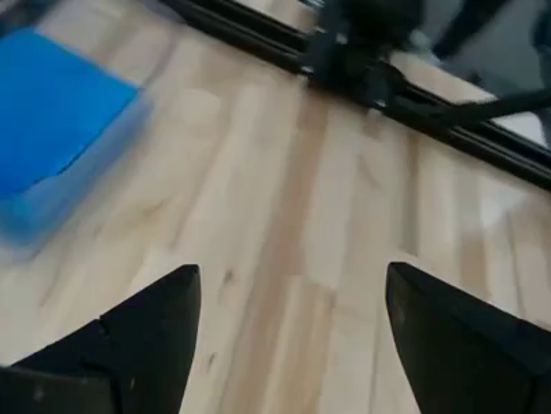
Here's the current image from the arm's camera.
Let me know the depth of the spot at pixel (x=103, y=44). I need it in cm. The camera is 50.6 centimetres from the spot at pixel (x=103, y=44).
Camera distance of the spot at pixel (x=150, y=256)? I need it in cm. The spot at pixel (x=150, y=256) sits about 37.8 centimetres away.
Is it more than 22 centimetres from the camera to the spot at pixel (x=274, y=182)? yes
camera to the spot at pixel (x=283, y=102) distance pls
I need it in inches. I'd estimate 22.1 inches.
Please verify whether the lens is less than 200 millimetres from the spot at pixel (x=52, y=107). no
